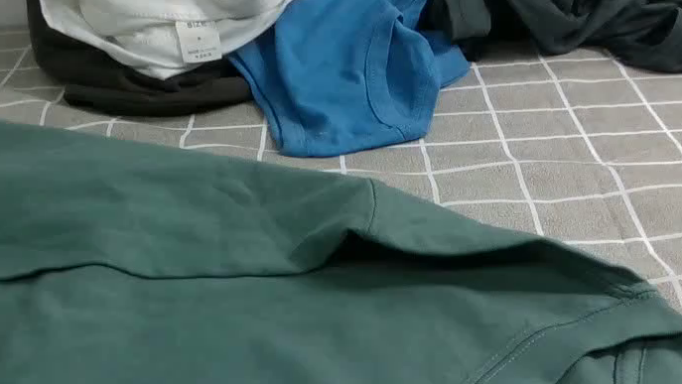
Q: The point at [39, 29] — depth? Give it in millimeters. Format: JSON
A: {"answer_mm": 621}
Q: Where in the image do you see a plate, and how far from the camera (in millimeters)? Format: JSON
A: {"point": null, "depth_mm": null}
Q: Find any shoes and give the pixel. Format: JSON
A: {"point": null}
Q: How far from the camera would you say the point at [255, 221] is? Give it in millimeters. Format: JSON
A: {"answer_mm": 457}
